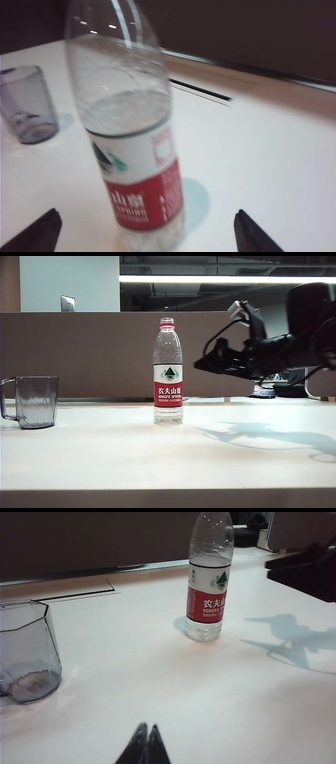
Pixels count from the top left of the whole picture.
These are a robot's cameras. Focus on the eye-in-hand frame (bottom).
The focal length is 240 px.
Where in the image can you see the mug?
[26,654]

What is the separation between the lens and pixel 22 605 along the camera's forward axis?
11.32 inches

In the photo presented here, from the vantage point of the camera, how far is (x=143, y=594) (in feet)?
1.89

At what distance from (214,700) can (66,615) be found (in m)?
0.34

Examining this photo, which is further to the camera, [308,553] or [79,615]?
[79,615]

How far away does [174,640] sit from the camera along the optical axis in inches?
16.13

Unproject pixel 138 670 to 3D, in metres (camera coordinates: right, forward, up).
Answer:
(-0.049, 0.342, -0.046)

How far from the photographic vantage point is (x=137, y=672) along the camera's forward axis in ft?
1.11

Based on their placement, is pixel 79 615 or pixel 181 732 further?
pixel 79 615

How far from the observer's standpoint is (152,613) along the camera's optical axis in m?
0.49

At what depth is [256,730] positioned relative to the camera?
0.859 feet

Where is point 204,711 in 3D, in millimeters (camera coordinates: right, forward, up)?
(38, 282, -86)

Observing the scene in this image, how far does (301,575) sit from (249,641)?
0.14m

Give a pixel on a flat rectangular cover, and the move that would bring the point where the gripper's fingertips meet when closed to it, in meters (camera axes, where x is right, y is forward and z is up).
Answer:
(68, 591), offset (-0.243, 0.486, 0.152)

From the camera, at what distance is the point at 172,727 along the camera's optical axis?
26.3cm

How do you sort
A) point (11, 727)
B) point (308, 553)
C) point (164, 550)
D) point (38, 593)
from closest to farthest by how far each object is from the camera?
point (11, 727) → point (308, 553) → point (38, 593) → point (164, 550)

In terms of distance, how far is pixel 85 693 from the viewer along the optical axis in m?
0.30

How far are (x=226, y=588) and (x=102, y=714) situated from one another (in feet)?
0.82

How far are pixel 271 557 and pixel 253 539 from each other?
16.3cm
